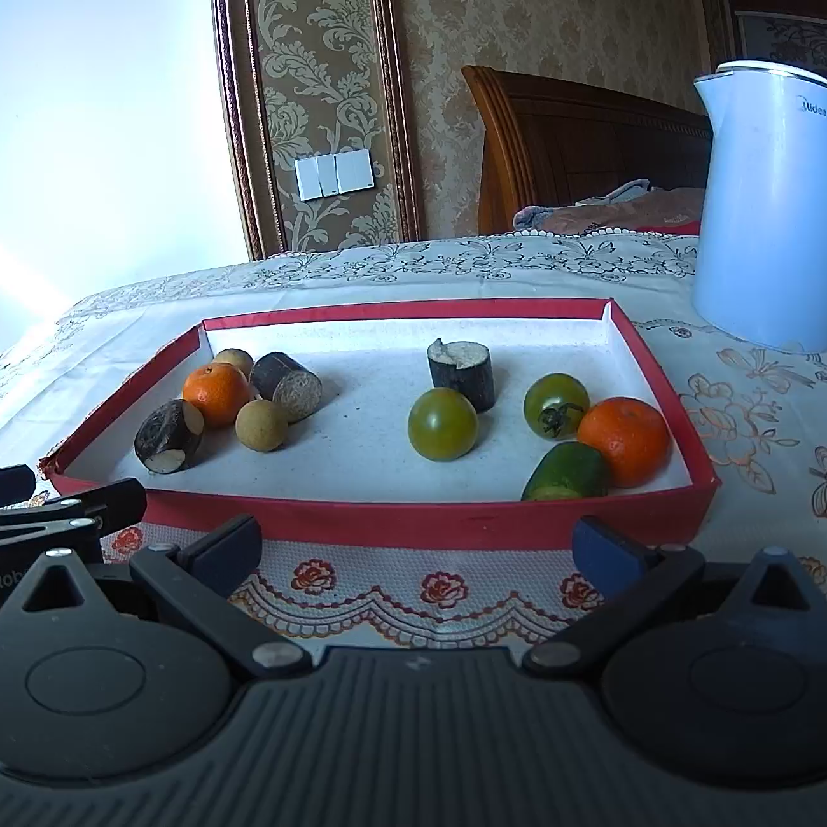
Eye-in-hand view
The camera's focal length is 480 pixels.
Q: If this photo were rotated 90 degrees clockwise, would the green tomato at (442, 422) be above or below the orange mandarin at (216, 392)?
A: Below.
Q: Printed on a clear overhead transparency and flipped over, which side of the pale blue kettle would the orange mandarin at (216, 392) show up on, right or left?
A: Right.
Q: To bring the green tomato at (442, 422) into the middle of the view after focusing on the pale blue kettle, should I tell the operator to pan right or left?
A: Left.
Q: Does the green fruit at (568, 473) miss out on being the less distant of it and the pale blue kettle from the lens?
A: No.
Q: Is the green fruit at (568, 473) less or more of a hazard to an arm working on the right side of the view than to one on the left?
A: More.
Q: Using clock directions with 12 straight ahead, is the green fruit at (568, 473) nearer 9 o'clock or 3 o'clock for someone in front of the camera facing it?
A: 9 o'clock.
